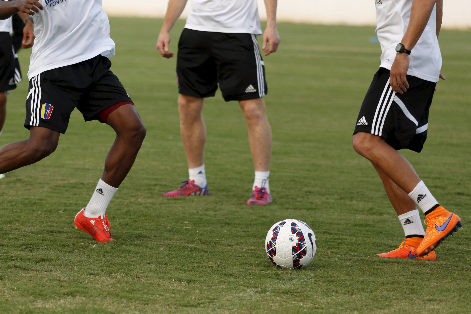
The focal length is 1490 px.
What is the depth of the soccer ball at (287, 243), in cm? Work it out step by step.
Endpoints: (265, 244), (316, 244)
Actual span ≈ 28.9 cm
Span in pixels = 316 - 265 = 51 px
Depth = focal length × actual span / span in pixels = 1490 × 28.9 / 51 = 844.3 cm
